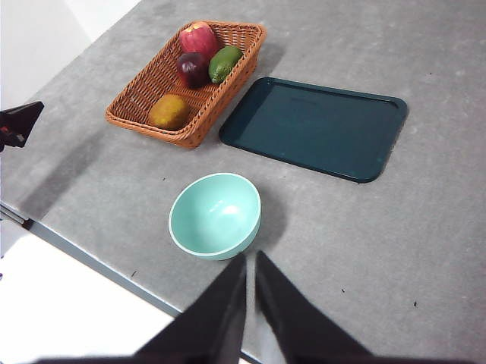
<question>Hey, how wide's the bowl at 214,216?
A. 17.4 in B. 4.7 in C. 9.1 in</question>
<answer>B</answer>
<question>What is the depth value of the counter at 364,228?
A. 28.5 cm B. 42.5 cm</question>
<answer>B</answer>
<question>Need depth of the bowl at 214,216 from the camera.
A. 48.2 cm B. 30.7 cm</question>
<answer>A</answer>
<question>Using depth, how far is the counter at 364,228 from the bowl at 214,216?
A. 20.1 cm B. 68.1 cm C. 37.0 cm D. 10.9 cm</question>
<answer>A</answer>
